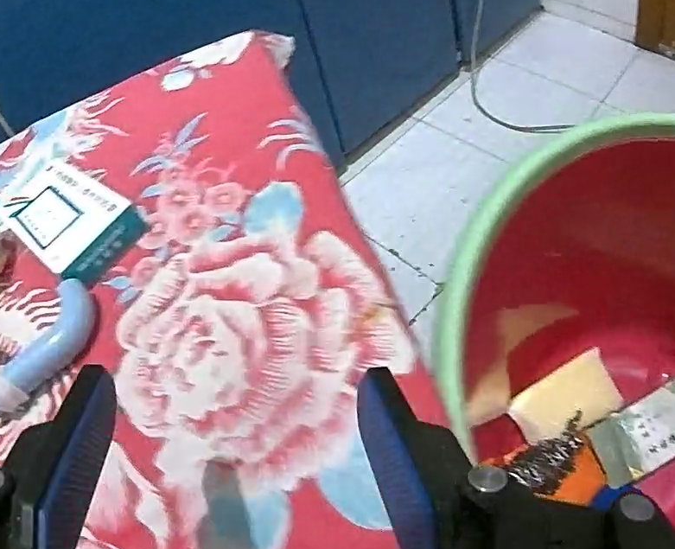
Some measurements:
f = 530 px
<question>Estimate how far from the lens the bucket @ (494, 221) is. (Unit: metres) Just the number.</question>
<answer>0.231</answer>
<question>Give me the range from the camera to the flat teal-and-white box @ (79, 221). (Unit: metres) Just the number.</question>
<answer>0.233</answer>
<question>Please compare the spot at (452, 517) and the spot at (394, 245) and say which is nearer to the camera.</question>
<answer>spot at (452, 517)</answer>
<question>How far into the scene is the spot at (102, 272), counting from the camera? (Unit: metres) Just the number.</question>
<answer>0.234</answer>
